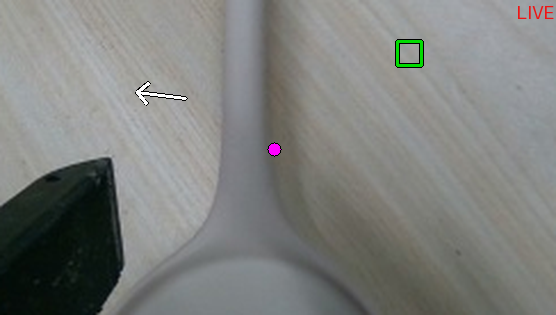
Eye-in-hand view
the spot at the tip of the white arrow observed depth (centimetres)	16.8
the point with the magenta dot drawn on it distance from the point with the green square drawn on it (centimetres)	5.2
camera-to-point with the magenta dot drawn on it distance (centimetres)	15.7
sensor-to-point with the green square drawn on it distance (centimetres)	15.2
